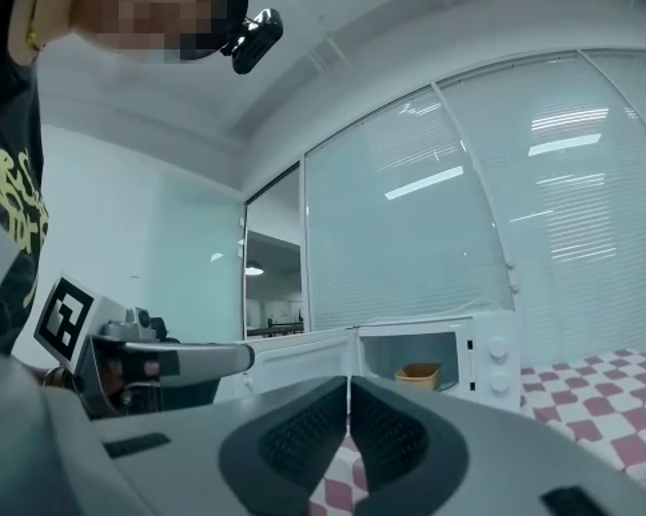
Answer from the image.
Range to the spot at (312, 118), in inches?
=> That's 61.4 inches.
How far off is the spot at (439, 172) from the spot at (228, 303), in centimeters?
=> 179.1 centimeters
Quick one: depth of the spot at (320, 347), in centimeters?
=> Estimated at 45.4 centimeters.
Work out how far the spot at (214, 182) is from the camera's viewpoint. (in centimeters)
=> Around 189.4 centimeters.
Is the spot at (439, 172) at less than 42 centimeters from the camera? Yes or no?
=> No
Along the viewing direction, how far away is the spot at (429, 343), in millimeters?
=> It's roughly 641 millimeters from the lens.
